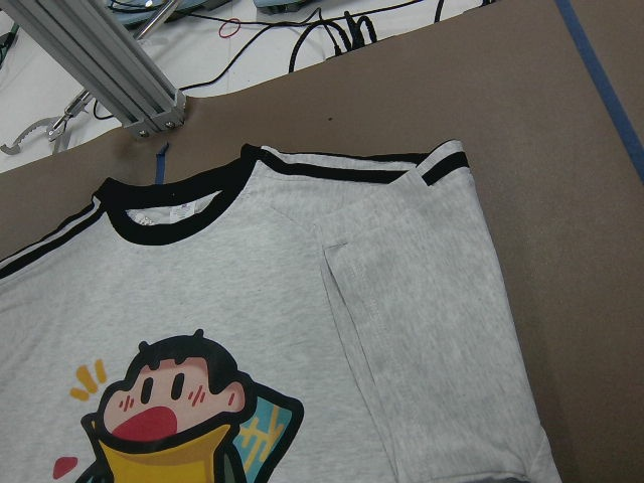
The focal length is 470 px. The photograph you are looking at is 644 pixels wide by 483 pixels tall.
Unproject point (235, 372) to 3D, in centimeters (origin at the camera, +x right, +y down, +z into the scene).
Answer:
(-6.5, 9.8, 34.4)

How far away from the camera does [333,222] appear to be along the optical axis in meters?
0.374

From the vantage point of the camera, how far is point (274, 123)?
0.453 m

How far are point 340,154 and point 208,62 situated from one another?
41.5 cm

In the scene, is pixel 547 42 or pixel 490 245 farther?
pixel 547 42

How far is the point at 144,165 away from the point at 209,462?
12.06 inches

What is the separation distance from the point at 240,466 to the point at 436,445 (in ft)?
0.428

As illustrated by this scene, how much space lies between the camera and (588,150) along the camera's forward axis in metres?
0.332

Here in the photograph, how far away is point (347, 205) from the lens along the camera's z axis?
14.90 inches

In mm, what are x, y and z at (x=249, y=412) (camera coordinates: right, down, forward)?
(-52, 121, 327)

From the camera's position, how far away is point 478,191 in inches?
13.66

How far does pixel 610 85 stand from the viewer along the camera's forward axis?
1.146 feet

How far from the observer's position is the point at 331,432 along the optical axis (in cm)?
30.1

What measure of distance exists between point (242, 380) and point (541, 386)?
0.200m

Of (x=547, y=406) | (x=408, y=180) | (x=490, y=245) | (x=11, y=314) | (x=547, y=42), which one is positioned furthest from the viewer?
(x=11, y=314)

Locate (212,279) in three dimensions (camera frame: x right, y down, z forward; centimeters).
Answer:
(-9.3, 3.3, 39.1)

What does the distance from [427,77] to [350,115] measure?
0.075 m

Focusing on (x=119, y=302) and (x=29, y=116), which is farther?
(x=29, y=116)

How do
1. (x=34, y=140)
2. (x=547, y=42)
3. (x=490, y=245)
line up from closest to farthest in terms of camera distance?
(x=490, y=245), (x=547, y=42), (x=34, y=140)

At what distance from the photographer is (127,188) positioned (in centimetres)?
47.7

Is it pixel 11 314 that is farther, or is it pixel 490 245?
pixel 11 314

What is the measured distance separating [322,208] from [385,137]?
84 mm

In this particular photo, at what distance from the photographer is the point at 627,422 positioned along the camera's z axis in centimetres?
25.2
